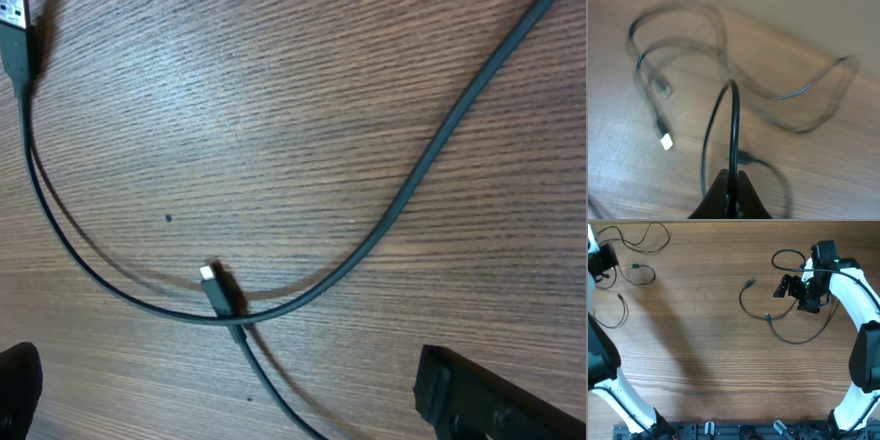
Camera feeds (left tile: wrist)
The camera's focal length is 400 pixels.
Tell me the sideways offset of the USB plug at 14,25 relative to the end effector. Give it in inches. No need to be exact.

left: 4

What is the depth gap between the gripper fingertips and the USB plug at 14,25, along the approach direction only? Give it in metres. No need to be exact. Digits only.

0.11

